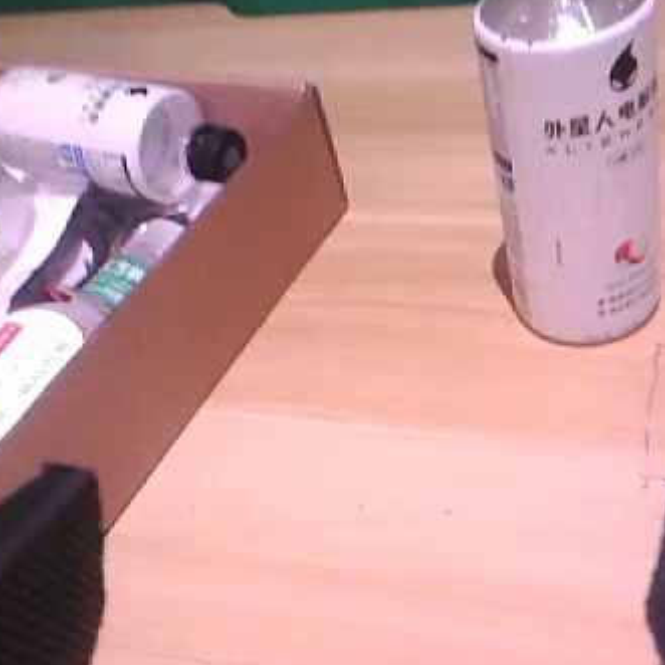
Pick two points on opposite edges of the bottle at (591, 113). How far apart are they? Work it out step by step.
Physical size ~ 6.3 cm
Edges: (487, 117), (658, 112)
Apparent size = sqrt((658 - 487)**2 + (117 - 112)**2) = 171 px
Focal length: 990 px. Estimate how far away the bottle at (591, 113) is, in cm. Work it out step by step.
Distance from the camera = focal length * physical size / apparent size = 990 * 6.3 / 171 = 36.5 cm
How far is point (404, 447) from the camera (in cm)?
41.8
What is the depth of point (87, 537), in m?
0.12
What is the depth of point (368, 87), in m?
0.65
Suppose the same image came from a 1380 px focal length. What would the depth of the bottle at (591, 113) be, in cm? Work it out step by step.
Distance from the camera = focal length * physical size / apparent size = 1380 * 6.3 / 171 = 50.8 cm
